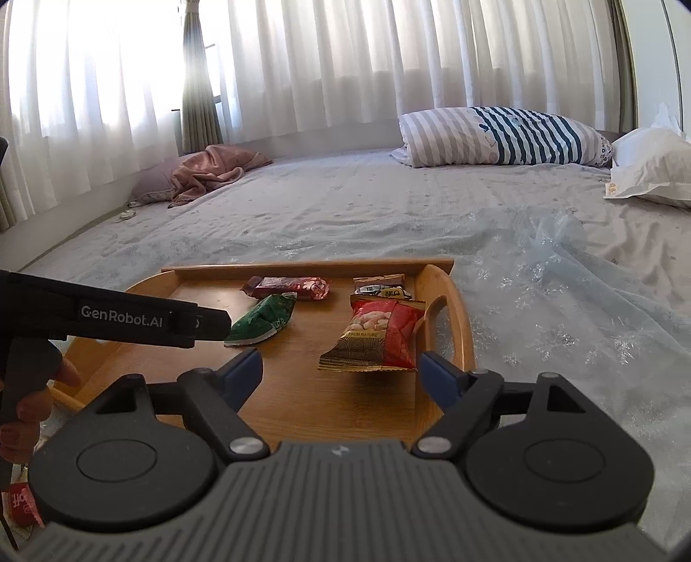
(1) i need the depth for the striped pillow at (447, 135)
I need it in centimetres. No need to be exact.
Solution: Somewhere near 99cm.
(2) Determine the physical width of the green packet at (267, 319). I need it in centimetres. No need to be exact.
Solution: About 3cm.
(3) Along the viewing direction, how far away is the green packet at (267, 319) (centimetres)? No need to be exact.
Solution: It's about 27cm away.
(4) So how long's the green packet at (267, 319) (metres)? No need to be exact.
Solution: It's 0.07m long.
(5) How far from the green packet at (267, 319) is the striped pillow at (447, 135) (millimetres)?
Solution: About 981mm, straight-line.
